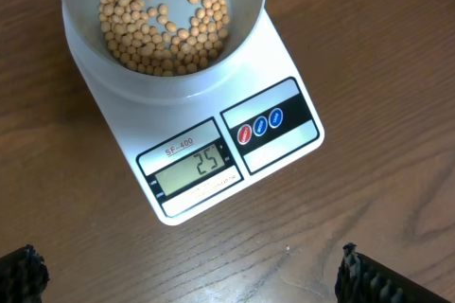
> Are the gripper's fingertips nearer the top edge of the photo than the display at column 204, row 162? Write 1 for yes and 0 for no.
0.
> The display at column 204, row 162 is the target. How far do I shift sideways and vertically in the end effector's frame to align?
Right 0.009 m, then down 0.033 m.
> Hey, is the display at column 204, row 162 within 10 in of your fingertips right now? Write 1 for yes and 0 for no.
1
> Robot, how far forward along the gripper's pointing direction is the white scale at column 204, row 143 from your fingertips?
Approximately 0.148 m.
